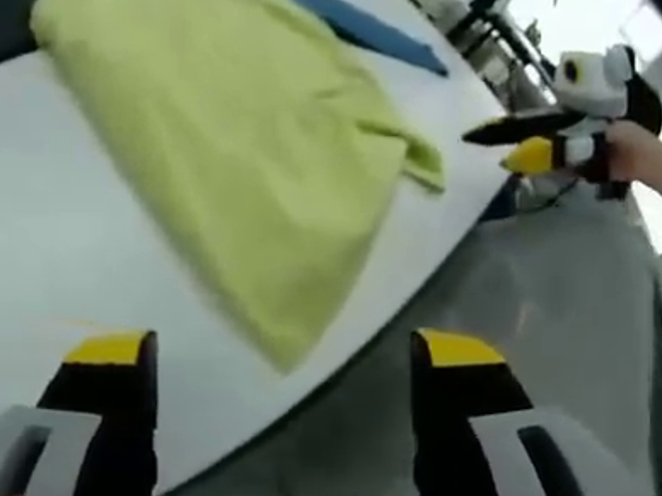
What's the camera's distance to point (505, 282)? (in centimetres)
32.2 cm
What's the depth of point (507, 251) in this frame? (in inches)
13.5 in
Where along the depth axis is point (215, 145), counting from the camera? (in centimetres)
18.4 cm
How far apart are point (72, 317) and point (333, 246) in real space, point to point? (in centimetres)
13.6 cm
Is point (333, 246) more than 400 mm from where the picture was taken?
no
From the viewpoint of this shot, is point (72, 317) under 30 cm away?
yes
